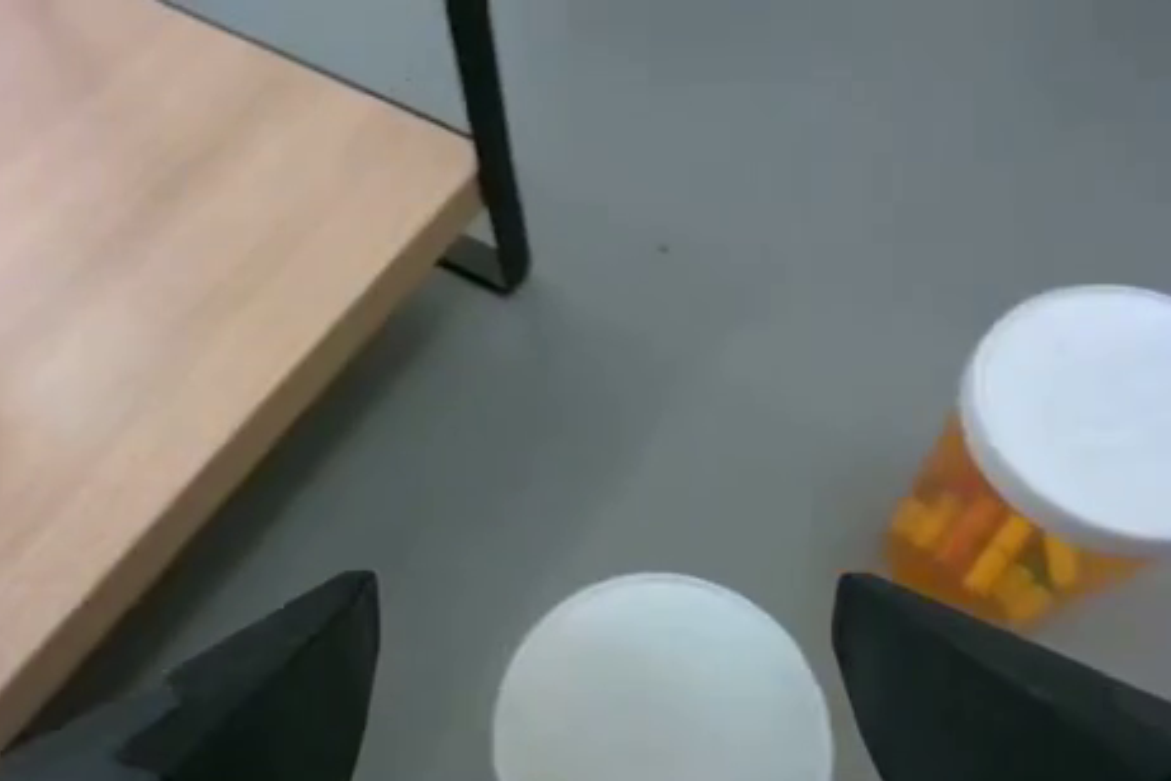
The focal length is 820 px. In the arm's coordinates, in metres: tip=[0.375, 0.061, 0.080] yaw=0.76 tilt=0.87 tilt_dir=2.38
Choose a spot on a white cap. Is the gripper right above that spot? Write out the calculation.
White cap: at (1131, 422)
Going straight down, the gripper lands at: (610, 607)
Offset right in the image ≈ 0.074 m
Offset up in the image ≈ 0.025 m
Image right, in the arm's axes = (cos(yaw), sin(yaw)) = (cos(0.76), sin(0.76)) = (0.725, 0.689)
Image up, in the arm's axes = (-sin(yaw), cos(yaw)) = (-0.689, 0.725)
Move = offset right × image right + offset up × image up = 0.074 × (0.725, 0.689) + 0.025 × (-0.689, 0.725) = (0.036, 0.069) m
Goal = tip + move = (0.375, 0.061) + (0.036, 0.069) = (0.411, 0.130) m
Length of the move = √(0.036² + 0.069²) = 0.078 m
Lined up (within 0.02 m)? 0.078 ≥ 0.02, so no
